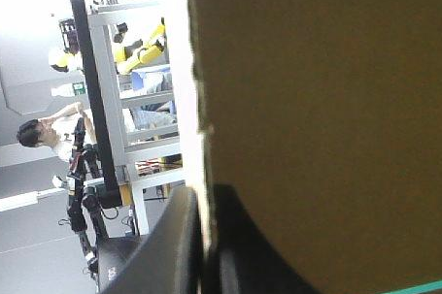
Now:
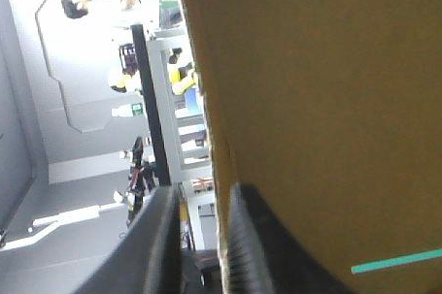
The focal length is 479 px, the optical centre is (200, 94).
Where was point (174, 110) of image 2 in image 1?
[118, 90]
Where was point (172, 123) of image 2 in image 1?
[116, 103]
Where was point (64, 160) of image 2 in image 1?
[2, 144]
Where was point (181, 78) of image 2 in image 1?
[126, 57]
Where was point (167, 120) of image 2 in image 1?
[110, 100]
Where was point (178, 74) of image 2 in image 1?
[123, 53]
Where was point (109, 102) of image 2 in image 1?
[49, 82]
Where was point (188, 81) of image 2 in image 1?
[134, 60]
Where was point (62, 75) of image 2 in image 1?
out of view
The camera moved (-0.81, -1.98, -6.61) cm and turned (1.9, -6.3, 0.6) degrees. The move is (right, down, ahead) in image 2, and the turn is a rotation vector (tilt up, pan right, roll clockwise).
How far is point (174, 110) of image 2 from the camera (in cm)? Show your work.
In image 1: (118, 90)
Lens distortion: small
Corrected for the turn = (118, 90) rotated by (-1.9, 6.3, -0.6) degrees = (171, 106)
Parallax in y = 106 - 110 = -4 px, too small to triangulate
Estimated depth: about 195.3 cm
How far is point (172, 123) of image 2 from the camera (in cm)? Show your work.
In image 1: (116, 103)
Lens distortion: small
Corrected for the turn = (116, 103) rotated by (-1.9, 6.3, -0.6) degrees = (170, 119)
Parallax in y = 119 - 123 = -4 px, too small to triangulate
Estimated depth: about 195.1 cm
